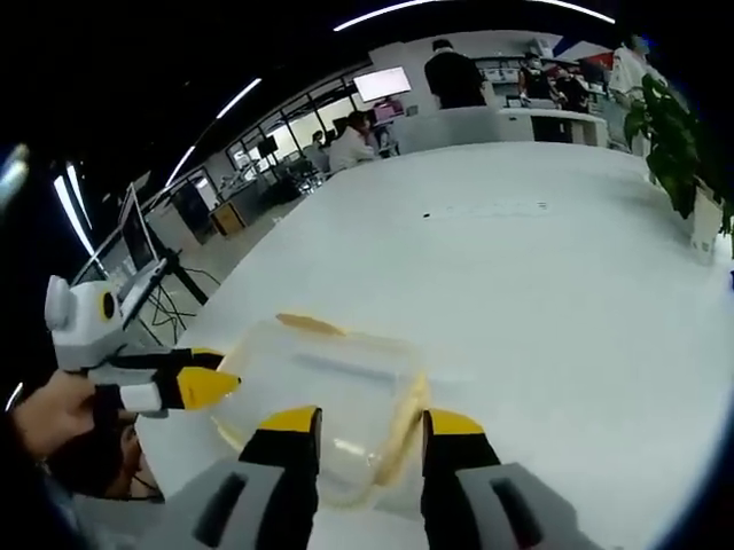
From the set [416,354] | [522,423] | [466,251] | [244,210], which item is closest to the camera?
[522,423]

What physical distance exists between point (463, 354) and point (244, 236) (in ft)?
12.914

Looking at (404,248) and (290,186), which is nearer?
(404,248)

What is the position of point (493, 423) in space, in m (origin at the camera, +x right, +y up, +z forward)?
(0.092, -0.095, 0.142)

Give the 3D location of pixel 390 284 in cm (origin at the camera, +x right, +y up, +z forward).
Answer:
(2.7, 1.2, 29.9)

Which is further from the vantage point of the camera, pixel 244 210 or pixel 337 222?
pixel 244 210

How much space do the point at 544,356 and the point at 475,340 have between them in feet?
0.219

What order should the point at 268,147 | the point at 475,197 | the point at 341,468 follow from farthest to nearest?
the point at 268,147 > the point at 475,197 > the point at 341,468

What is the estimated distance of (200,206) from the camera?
4196mm

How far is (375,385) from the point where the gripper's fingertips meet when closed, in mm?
81

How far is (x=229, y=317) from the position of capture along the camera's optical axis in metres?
0.392

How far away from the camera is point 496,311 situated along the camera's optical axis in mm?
213

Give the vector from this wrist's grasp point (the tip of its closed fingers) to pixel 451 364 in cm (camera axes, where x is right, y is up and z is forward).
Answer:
(5.9, -0.5, 6.4)

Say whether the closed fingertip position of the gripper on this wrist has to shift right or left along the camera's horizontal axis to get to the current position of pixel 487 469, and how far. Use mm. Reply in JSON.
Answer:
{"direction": "right", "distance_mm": 26}

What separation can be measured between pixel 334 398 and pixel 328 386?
0.015 metres

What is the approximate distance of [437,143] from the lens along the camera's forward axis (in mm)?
766

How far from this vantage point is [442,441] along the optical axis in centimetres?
7.9

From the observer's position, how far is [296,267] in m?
0.428

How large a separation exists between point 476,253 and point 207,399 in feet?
1.065

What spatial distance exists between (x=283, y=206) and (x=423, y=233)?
3.957 meters

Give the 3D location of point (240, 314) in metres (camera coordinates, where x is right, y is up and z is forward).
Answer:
(-0.227, -0.036, 0.384)

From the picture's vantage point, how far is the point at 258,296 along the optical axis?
406mm

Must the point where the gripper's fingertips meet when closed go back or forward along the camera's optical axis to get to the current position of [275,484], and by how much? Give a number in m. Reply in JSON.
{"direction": "back", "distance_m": 0.079}

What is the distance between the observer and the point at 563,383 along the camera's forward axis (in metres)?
0.135

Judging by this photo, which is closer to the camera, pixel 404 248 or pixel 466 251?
pixel 466 251

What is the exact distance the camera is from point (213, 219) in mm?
3906

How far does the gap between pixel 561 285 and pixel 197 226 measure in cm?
591.4
